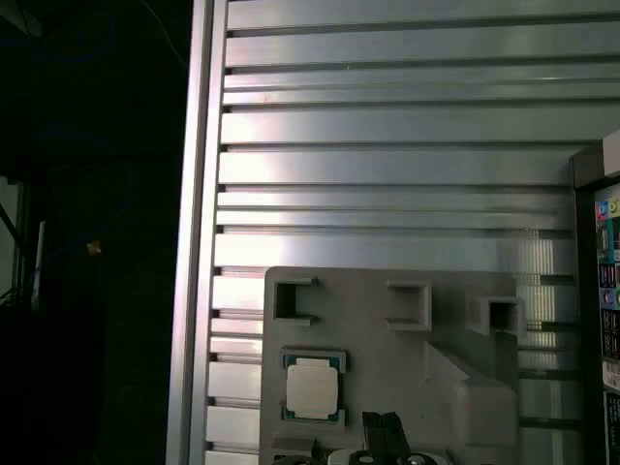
what depth is the point at 573,93 at
A) 33.5 cm
B) 7.2 cm
C) 72.3 cm
D) 15.6 cm
Answer: A
distance camera the point at 512,98
A) 59.9 cm
B) 34.2 cm
Answer: B
Could you estimate how far the point at 342,274 is from the camera?
A) 34.0 cm
B) 9.9 cm
C) 18.3 cm
D) 5.3 cm
Answer: A
How far into the scene is the point at 220,333, counting from the camera?
A) 55.9 cm
B) 14.4 cm
C) 22.7 cm
D) 35.6 cm
Answer: D
Q: distance between the point at 342,274 and the point at 540,50?
A) 50.0 cm
B) 26.9 cm
Answer: B
